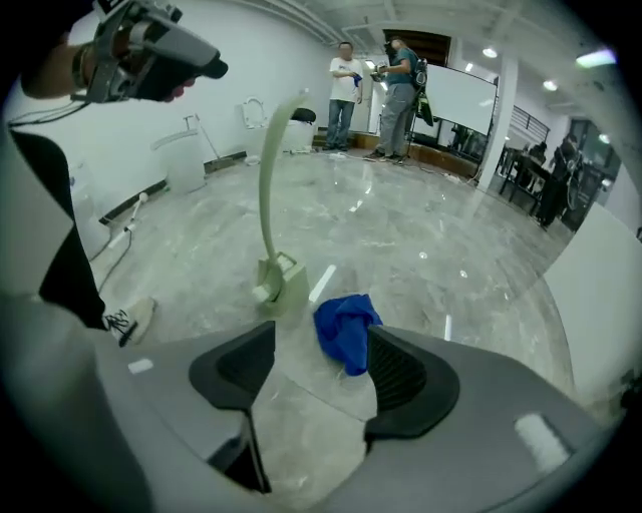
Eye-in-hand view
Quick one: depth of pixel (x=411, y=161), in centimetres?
203.9cm.

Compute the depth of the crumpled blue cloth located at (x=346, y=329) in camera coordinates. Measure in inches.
9.8in.

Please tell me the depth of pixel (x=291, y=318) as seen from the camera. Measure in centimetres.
32.5cm.

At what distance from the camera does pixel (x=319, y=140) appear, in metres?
2.713m.

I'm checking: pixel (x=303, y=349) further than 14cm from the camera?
Yes.

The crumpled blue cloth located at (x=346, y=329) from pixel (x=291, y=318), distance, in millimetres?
138mm.

